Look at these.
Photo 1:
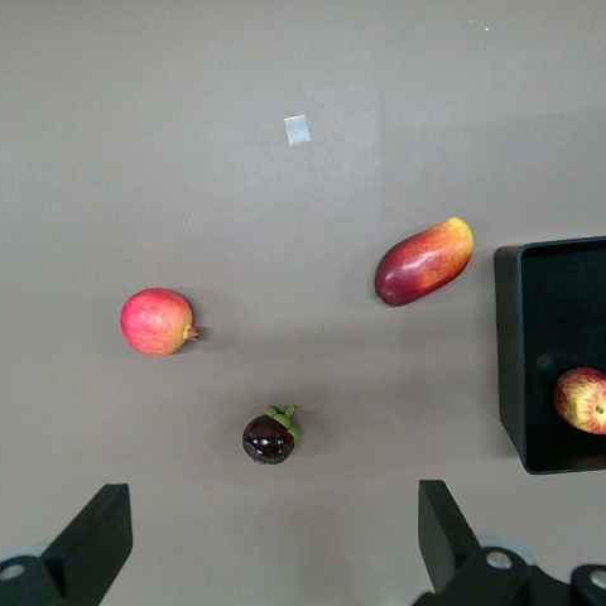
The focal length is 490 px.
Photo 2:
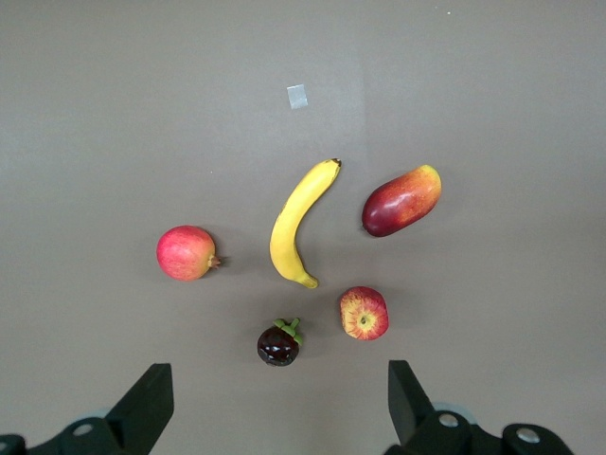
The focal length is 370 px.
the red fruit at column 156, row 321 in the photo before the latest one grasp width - 80 millimeters
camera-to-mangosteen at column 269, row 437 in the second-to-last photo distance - 562 millimeters
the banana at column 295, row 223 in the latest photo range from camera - 509 millimeters
